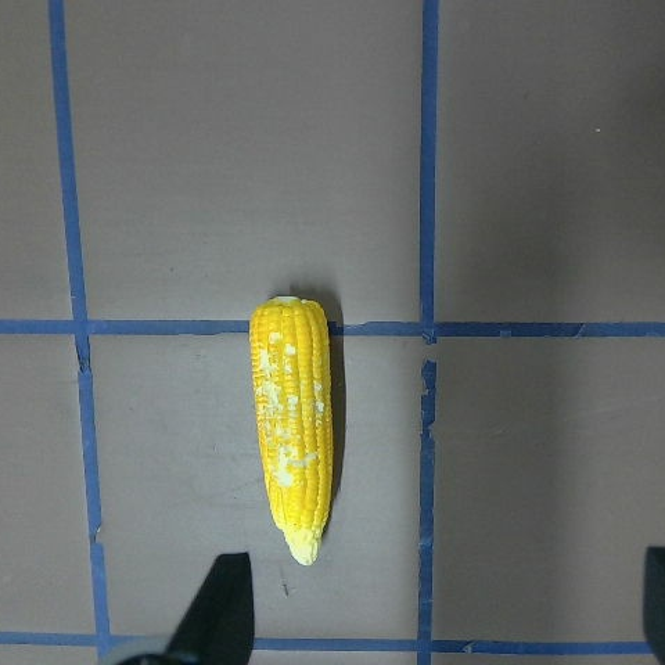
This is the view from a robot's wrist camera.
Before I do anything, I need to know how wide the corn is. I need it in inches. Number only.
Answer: 1.9
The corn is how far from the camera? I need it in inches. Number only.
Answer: 15.8
